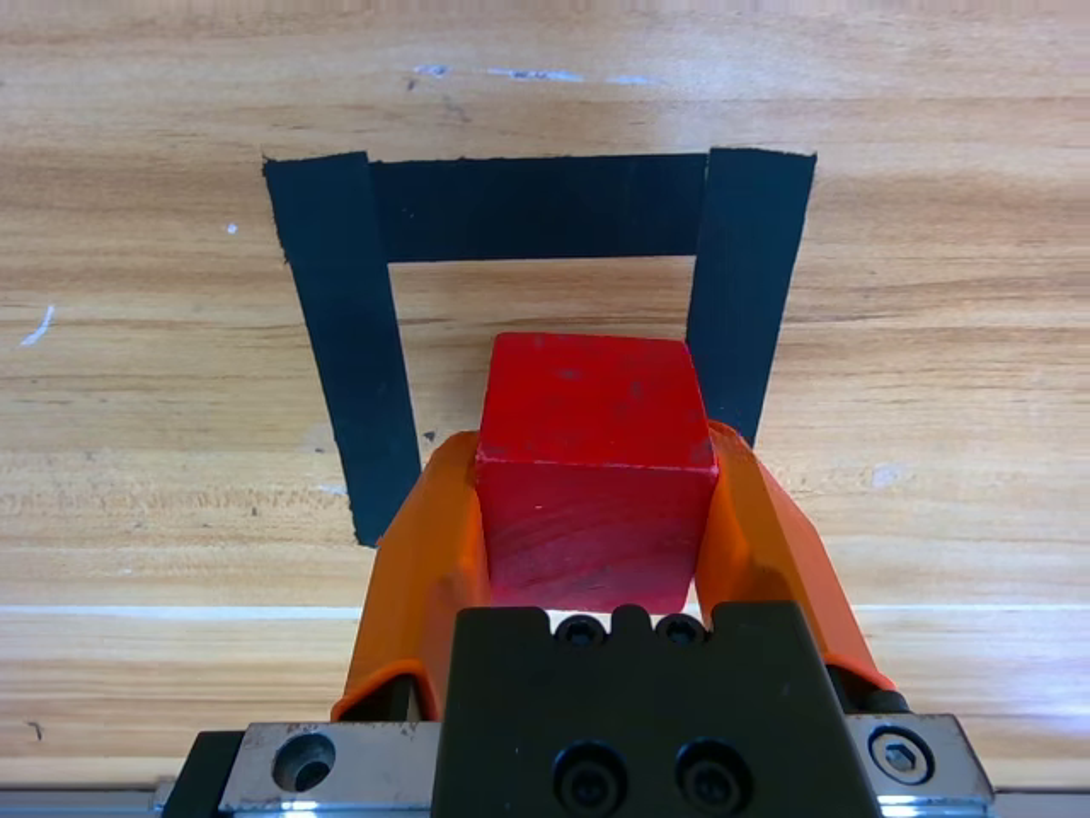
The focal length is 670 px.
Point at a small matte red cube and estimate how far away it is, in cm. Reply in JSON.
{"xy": [596, 459], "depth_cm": 11.5}
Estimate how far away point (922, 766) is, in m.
0.07
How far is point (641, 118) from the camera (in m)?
0.12
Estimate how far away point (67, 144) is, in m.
0.12
